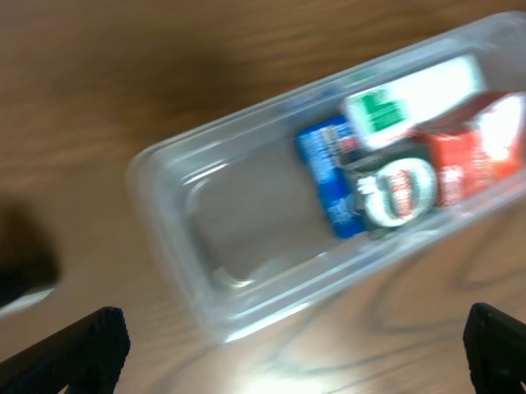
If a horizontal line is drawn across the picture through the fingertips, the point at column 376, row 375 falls below it.
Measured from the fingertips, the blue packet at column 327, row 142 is 23 centimetres away.
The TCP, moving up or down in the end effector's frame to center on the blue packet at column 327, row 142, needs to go 2 centimetres down.
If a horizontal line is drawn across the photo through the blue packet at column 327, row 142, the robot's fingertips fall below it.
